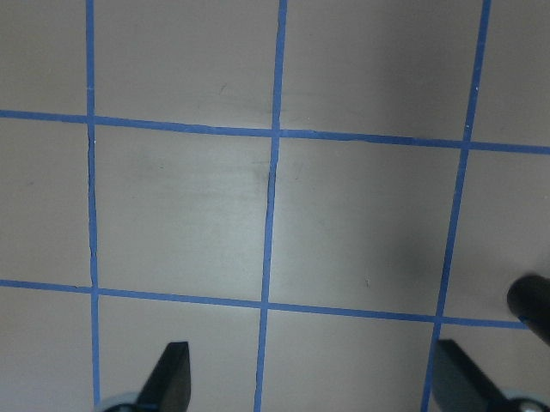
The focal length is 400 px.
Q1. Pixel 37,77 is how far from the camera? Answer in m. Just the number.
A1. 0.512

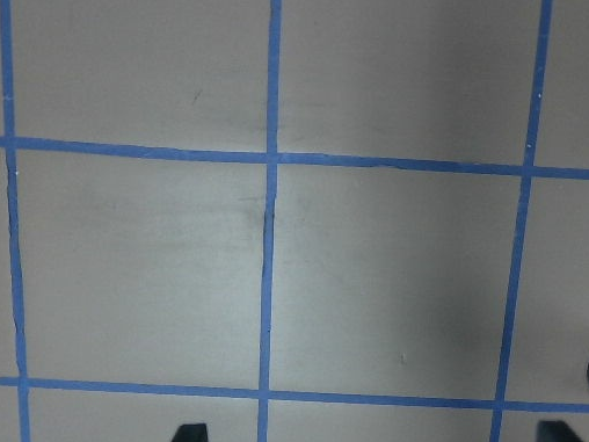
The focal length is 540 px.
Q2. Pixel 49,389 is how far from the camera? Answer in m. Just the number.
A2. 0.551

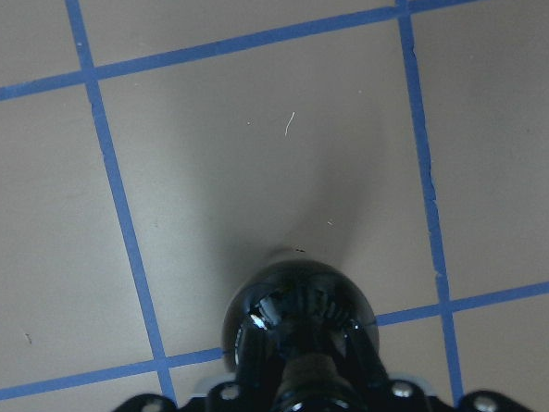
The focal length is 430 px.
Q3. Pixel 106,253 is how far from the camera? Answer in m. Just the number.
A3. 0.346

